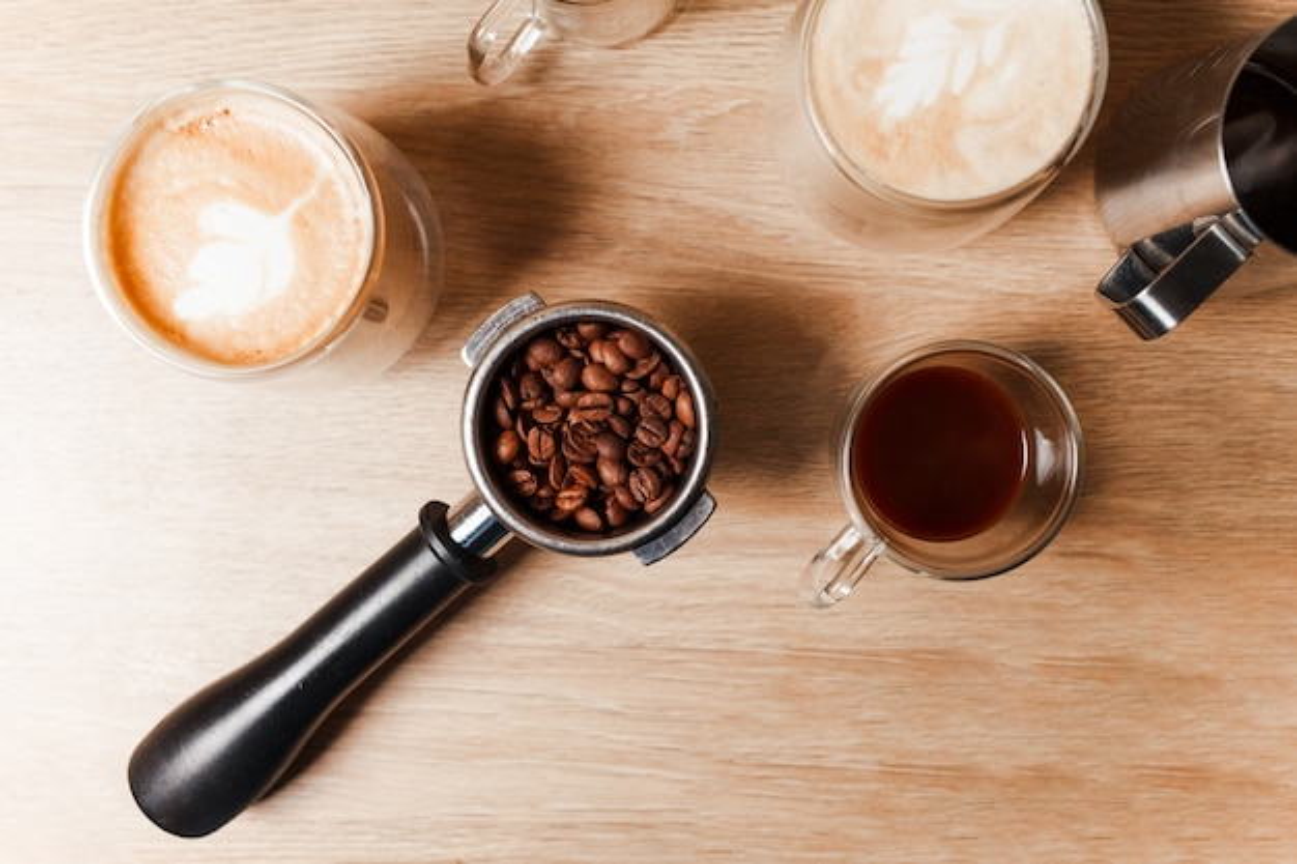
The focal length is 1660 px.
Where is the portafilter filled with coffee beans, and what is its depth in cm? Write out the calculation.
Location: (535, 477)
Opposite edges: (146, 813), (684, 349)
Apparent span = √((684 − 146)² + (813 − 349)²) = 710 px
Physical span ≈ 19.3 cm
Distance = focal length × physical span ÷ apparent span = 1660 × 19.3 ÷ 710 = 45.1 cm
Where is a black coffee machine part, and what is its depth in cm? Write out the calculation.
Location: (299, 684)
Opposite edges: (146, 813), (502, 535)
Apparent span = √((502 − 146)² + (813 − 535)²) = 452 px
Physical span ≈ 13.1 cm
Distance = focal length × physical span ÷ apparent span = 1660 × 13.1 ÷ 452 = 48.1 cm
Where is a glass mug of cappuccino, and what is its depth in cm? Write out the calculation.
Location: (262, 239)
Opposite edges: (92, 185), (440, 289)
Apparent span = √((440 − 92)² + (289 − 185)²) = 363 px
Physical span ≈ 10.0 cm
Distance = focal length × physical span ÷ apparent span = 1660 × 10.0 ÷ 363 = 45.7 cm
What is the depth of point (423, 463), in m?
0.503
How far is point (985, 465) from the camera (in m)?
0.493
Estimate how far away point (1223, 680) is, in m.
0.509
